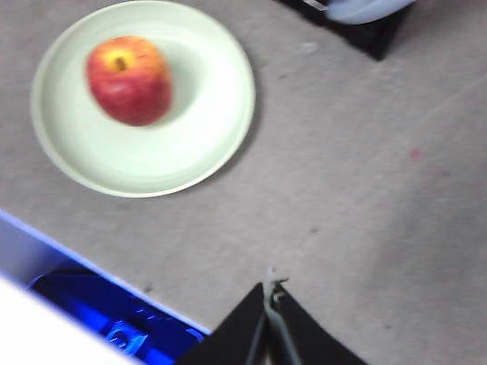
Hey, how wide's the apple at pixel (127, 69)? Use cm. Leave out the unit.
6.6

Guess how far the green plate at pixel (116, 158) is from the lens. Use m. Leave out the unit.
0.383

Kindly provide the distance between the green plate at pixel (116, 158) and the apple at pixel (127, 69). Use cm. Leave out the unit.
8.6

